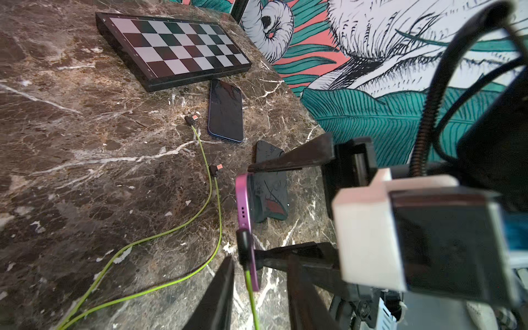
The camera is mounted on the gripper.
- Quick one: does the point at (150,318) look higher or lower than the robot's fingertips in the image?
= lower
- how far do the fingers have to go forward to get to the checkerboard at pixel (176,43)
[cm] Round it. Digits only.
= 36
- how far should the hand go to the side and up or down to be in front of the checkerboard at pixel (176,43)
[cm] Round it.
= 16 left, 12 up
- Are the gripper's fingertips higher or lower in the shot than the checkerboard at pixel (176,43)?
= lower
